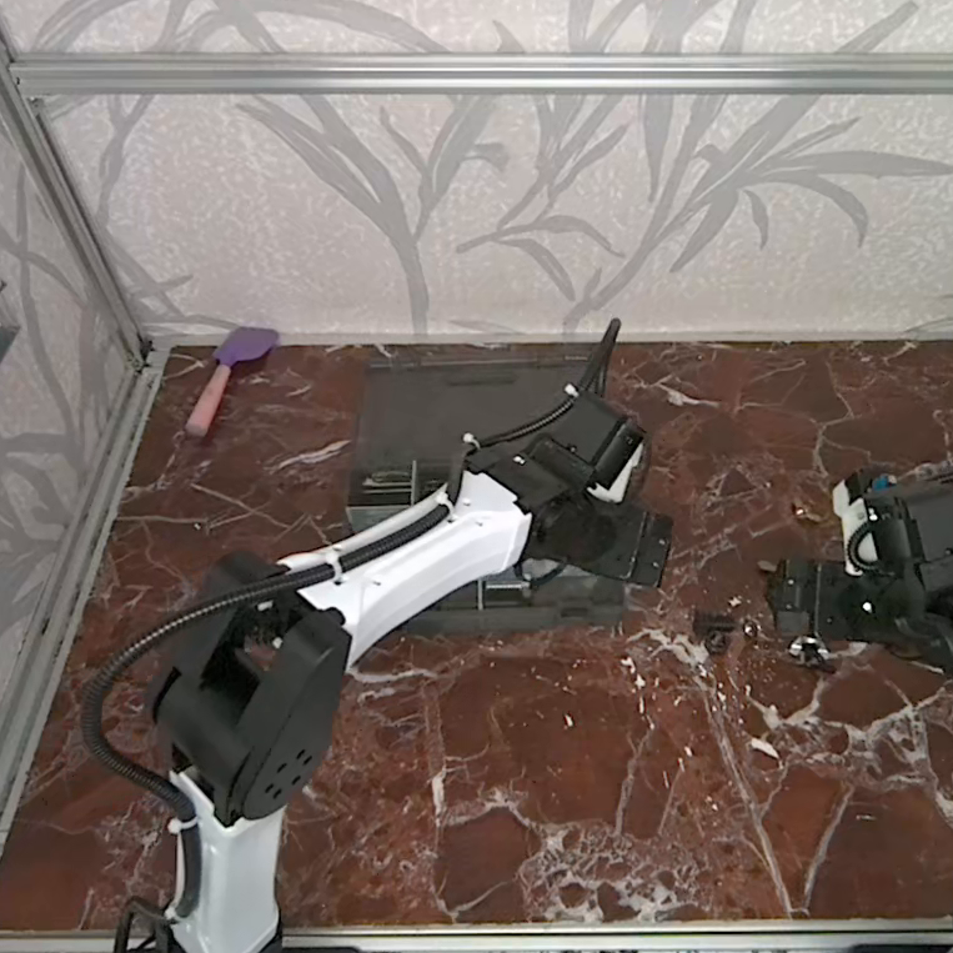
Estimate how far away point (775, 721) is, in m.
0.91
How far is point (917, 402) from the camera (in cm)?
117.9
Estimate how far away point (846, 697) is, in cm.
92.9
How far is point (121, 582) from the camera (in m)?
1.01
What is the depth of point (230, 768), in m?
0.49
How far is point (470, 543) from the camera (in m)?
0.60
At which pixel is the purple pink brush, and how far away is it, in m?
(247, 341), 1.255 m
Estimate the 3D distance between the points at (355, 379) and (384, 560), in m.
0.69
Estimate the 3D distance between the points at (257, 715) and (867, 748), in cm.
63.8
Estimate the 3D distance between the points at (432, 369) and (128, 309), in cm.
40.9
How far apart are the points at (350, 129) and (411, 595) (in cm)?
65.7
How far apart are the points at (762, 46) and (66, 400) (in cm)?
91.0
